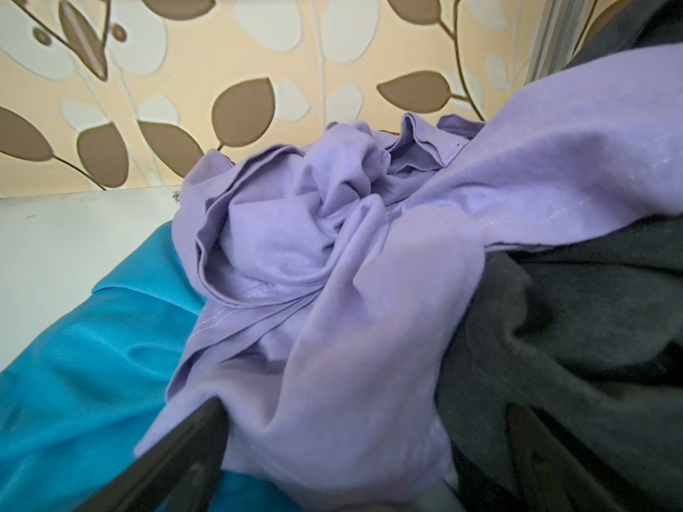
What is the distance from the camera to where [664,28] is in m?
0.106

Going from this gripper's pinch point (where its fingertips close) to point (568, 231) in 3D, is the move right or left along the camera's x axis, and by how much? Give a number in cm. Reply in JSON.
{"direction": "right", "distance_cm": 8.0}

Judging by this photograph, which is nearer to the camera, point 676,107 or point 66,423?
point 676,107

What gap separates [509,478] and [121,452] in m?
0.157

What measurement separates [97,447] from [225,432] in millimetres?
81

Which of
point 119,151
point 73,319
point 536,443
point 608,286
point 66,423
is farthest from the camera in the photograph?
point 119,151

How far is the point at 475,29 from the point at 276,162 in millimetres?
361

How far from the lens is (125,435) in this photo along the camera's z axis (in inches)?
5.52

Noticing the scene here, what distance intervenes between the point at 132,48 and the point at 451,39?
412 mm

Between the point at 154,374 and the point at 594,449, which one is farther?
the point at 154,374

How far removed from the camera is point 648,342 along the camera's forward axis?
88mm

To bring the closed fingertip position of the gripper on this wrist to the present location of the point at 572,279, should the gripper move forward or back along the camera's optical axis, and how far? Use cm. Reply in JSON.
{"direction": "forward", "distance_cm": 1.8}

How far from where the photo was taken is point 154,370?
160mm

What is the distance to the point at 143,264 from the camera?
210 mm

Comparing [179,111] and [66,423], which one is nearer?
[66,423]

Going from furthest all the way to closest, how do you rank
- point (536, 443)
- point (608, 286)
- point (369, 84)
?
point (369, 84) → point (608, 286) → point (536, 443)

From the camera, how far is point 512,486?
0.291 feet

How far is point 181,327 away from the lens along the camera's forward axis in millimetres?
176

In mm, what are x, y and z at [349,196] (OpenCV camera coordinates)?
(5, -32, 163)

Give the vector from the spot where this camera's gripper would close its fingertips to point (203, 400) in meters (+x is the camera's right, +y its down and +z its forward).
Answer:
(-0.052, -0.004, 0.004)

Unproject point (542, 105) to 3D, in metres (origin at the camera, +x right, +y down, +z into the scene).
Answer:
(0.092, -0.065, 0.122)

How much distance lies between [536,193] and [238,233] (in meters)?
0.148

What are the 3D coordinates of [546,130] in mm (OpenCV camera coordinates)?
(78, -45, 102)

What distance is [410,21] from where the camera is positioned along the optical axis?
360 millimetres

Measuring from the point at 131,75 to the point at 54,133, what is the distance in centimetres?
15.0

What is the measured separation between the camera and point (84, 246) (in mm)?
360

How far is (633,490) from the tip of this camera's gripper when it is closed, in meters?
0.066
